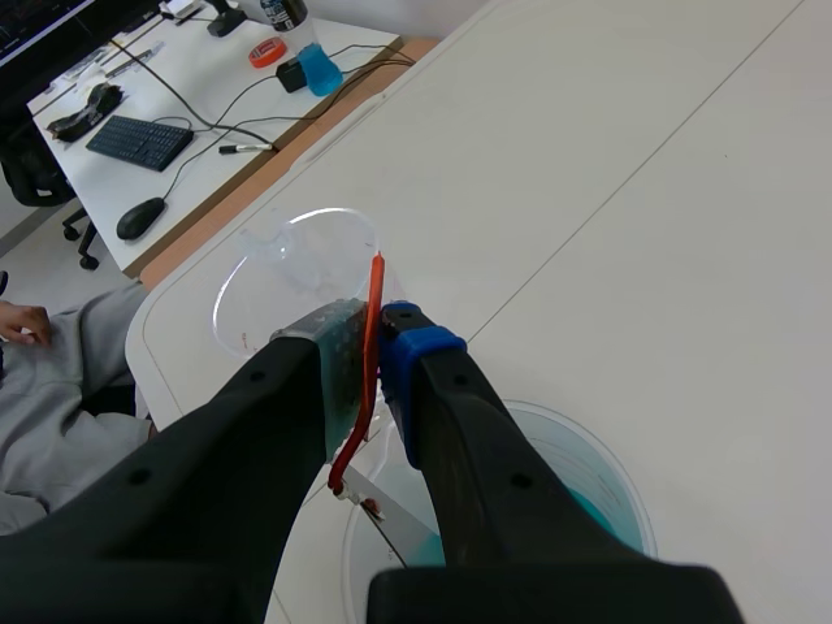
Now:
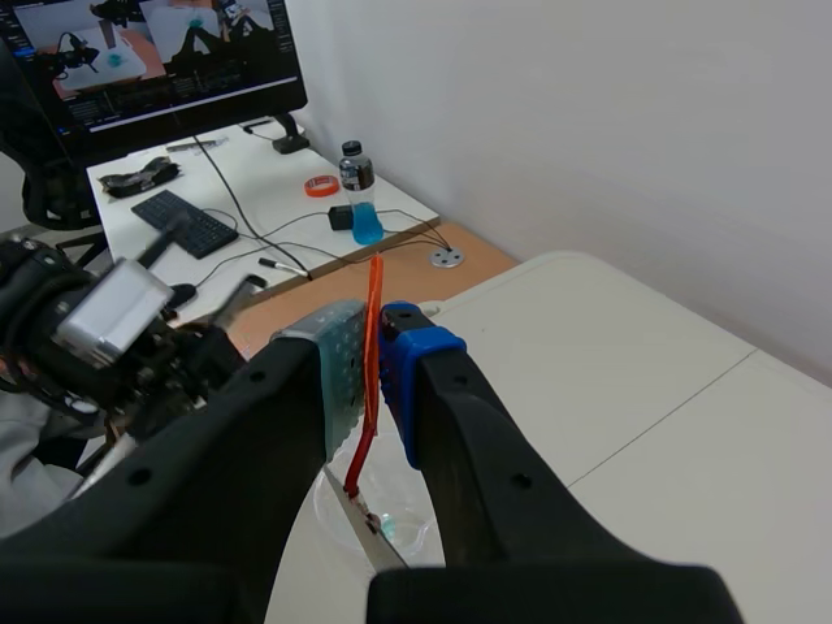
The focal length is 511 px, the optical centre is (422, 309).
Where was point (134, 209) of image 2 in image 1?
[89, 146]
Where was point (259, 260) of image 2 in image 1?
[219, 150]
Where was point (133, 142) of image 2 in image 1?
[50, 66]
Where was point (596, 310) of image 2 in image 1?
[580, 24]
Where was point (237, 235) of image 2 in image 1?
[192, 134]
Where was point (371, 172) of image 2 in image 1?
[300, 2]
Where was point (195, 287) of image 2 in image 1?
[163, 199]
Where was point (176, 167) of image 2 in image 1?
[117, 89]
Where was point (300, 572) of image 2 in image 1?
hidden
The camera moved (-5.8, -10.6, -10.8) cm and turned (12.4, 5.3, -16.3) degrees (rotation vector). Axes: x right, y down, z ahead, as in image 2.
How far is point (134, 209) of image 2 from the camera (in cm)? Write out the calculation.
In image 1: (89, 146)
Lens distortion: small
Without the rotation = (89, 146) rotated by (-12.4, -5.3, 16.3) degrees = (87, 163)
Disparity in x = 87 − 134 = -47 px
Pixels from centre = 87 − 422 = -335 px
Depth = (focal length × move right − pixels from centre × move ahead) ÷ disparity = (511 × (-5.8) − (-335) × (-10.8)) ÷ (-47) = (-2963.8 − 3618) ÷ (-47) = -6581.8 ÷ (-47) = 140.0 cm
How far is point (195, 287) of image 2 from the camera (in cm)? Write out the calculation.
In image 1: (163, 199)
Lens distortion: small
Without the rotation = (163, 199) rotated by (-12.4, -5.3, 16.3) degrees = (140, 232)
Disparity in x = 140 − 195 = -55 px
Pixels from centre = 140 − 422 = -282 px
Depth = (focal length × move right − pixels from centre × move ahead) ÷ disparity = (511 × (-5.8) − (-282) × (-10.8)) ÷ (-55) = (-2963.8 − 3045.6) ÷ (-55) = -6009.4 ÷ (-55) = 109.3 cm
